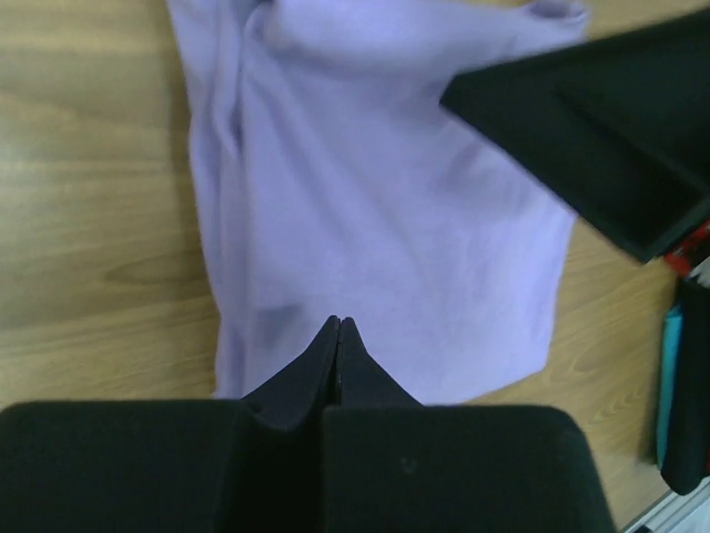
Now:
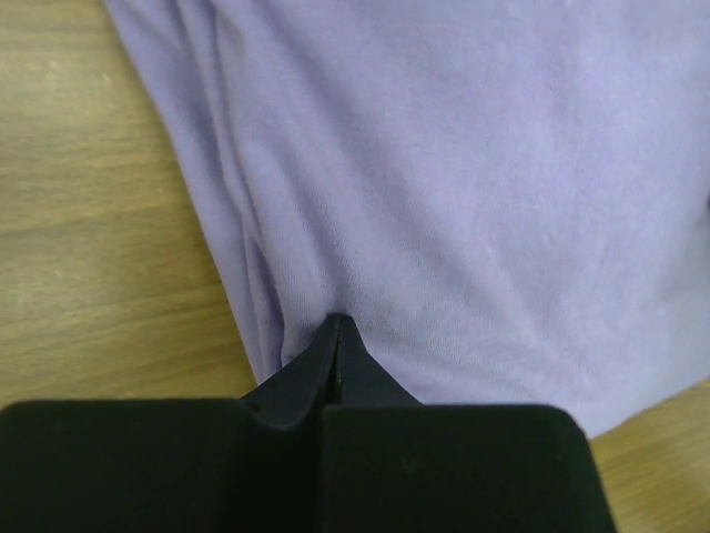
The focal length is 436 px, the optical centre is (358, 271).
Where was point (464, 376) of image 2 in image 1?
hidden
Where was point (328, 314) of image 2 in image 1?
moved
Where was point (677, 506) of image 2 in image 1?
out of view
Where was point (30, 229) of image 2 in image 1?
hidden
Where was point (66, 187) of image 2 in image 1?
hidden
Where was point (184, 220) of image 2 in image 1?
hidden
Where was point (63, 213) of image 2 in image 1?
hidden
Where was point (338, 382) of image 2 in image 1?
on the gripper
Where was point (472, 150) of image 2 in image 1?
hidden
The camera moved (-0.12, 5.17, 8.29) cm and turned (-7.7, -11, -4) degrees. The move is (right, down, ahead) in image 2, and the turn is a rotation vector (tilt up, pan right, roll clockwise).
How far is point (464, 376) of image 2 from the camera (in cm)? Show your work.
Same point in image 1: hidden, so can't triangulate
Depth by eye: about 16.8 cm
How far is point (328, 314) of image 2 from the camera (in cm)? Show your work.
Same point in image 1: it moved, so can't triangulate
Depth by eye: about 14.3 cm
